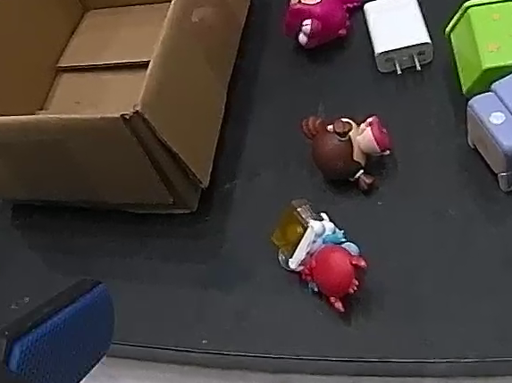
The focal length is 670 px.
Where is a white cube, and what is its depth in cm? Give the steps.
Pixel: (393, 18)
Endpoints: (371, 40), (425, 27)
Size in the image = sqrt((425 - 371)**2 + (40 - 27)**2) = 56 px
Actual size ~ 3.6 cm
Depth = focal length * actual size / size in the image = 670 * 3.6 / 56 = 43.1 cm
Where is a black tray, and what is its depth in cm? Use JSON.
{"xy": [463, 255], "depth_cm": 34.4}
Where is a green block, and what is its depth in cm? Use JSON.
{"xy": [492, 34], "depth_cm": 36.8}
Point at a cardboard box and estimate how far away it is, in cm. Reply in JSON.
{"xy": [85, 82], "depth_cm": 45.8}
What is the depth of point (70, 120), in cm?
31.0
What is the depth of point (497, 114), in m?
0.342
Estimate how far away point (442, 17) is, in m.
0.444
